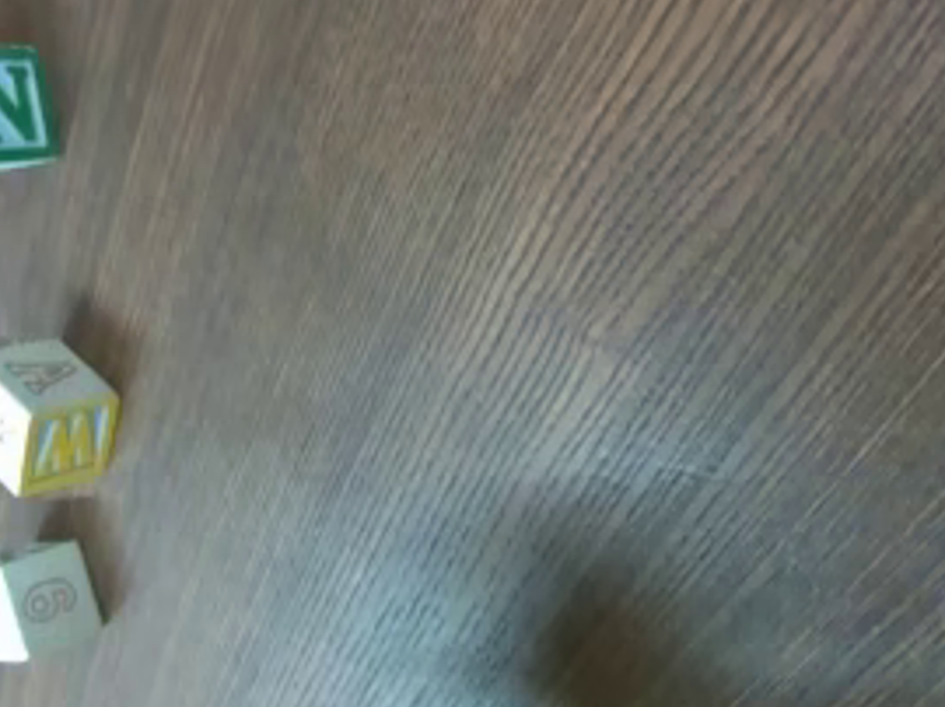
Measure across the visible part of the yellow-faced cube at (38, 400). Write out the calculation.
Actual size ~ 4.3 cm
Edges: (38, 341), (38, 491)
Size in the image = 491 - 341 = 150 px
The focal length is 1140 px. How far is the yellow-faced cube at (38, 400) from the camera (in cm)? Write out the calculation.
Depth = focal length * actual size / size in the image = 1140 * 4.3 / 150 = 32.7 cm
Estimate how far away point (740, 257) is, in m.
0.203
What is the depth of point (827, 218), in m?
0.192
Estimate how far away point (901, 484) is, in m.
0.197
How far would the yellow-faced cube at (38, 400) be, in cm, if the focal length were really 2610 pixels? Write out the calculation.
Depth = focal length * actual size / size in the image = 2610 * 4.3 / 150 = 74.8 cm
